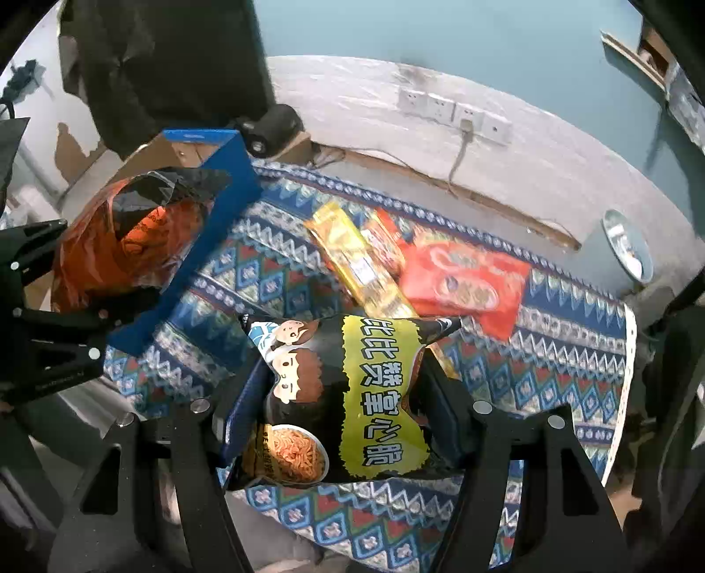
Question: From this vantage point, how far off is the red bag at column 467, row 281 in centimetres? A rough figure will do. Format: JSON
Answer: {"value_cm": 26}

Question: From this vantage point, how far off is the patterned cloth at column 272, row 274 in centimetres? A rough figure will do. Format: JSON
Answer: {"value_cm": 31}

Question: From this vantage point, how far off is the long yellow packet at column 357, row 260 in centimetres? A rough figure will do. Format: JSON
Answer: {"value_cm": 26}

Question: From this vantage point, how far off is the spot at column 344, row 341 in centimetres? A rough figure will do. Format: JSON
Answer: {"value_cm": 9}

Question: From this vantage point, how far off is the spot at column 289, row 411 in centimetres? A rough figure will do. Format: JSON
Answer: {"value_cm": 8}

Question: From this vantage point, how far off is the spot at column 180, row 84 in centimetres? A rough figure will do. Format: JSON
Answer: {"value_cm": 51}

